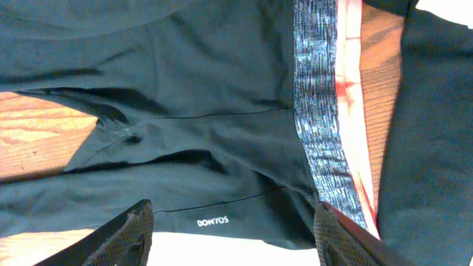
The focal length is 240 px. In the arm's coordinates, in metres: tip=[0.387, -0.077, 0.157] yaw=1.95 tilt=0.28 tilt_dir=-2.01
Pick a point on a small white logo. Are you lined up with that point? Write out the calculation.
Small white logo: pixel (220, 220)
Where the gripper would land: (265, 131)
Error right in the picture ≈ -0.047 m
Error up in the picture ≈ -0.104 m
Picture right, in the arm's axes = (cos(yaw), sin(yaw)) = (cos(1.95), sin(1.95)) = (-0.370, 0.929)
Picture up, in the arm's axes = (-sin(yaw), cos(yaw)) = (-0.929, -0.370)
Move = error right * picture right + error up * picture up = -0.047 * (-0.370, 0.929) + (-0.104) * (-0.929, -0.370) = (0.114, -0.005) m
Target = tip + move = (0.387, -0.077) + (0.114, -0.005) = (0.501, -0.082) m
Length of the move = sqrt(0.114^2 + (-0.005)^2) = 0.114 m
Lined up (within 0.02 m)? 0.114 >= 0.02, so no
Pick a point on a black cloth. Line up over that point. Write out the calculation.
Black cloth: pixel (426, 191)
Where the gripper would land: (265, 131)
Error right in the picture ≈ 0.157 m
Error up in the picture ≈ -0.052 m
Picture right, in the arm's axes = (cos(yaw), sin(yaw)) = (cos(1.95), sin(1.95)) = (-0.370, 0.929)
Picture up, in the arm's axes = (-sin(yaw), cos(yaw)) = (-0.929, -0.370)
Move = error right * picture right + error up * picture up = 0.157 * (-0.370, 0.929) + (-0.052) * (-0.929, -0.370) = (-0.010, 0.165) m
Target = tip + move = (0.387, -0.077) + (-0.010, 0.165) = (0.377, 0.088) m
Length of the move = sqrt((-0.010)^2 + 0.165^2) = 0.165 m
Lined up before the move (within 0.02 m)? 0.165 >= 0.02, so no
